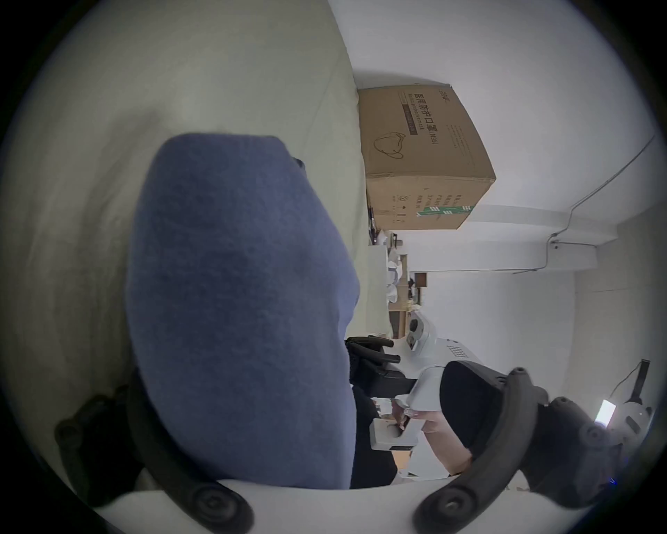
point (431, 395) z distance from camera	0.6 ft
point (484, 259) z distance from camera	9.2 ft
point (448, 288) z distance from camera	10.1 ft
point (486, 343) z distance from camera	8.8 ft
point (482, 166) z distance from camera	1.7 ft
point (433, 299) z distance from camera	10.3 ft
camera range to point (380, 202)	2.6 ft
